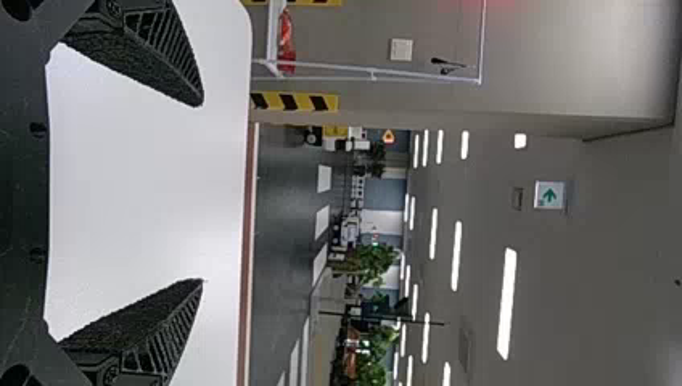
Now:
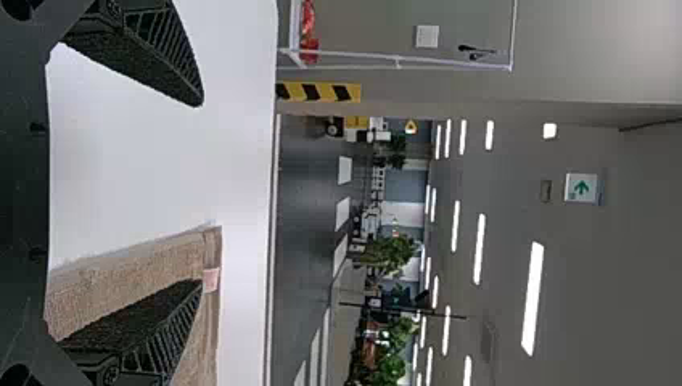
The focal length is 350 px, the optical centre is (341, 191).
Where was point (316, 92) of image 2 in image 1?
[293, 102]
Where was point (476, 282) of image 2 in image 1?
[454, 288]
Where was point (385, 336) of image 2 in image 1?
[365, 345]
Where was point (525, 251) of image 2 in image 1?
[499, 257]
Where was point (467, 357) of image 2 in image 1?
[446, 364]
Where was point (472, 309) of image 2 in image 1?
[450, 316]
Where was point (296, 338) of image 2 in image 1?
[275, 349]
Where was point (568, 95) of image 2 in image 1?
[534, 108]
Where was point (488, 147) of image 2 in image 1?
[463, 156]
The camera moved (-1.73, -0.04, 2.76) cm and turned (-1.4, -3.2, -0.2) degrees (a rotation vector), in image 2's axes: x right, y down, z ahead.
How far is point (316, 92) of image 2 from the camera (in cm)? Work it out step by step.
In image 1: (293, 102)
Lens distortion: small
Corrected for the turn = (293, 102) rotated by (1.4, 3.2, 0.2) degrees = (313, 93)
Shift in x = 313 - 316 = -3 px, too small to triangulate
Depth ≈ 212.1 cm
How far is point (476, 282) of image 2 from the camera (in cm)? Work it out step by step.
In image 1: (454, 288)
Lens distortion: small
Corrected for the turn = (454, 288) rotated by (1.4, 3.2, 0.2) degrees = (475, 281)
Shift in x = 475 - 476 = -1 px, too small to triangulate
Depth ≈ 632.5 cm
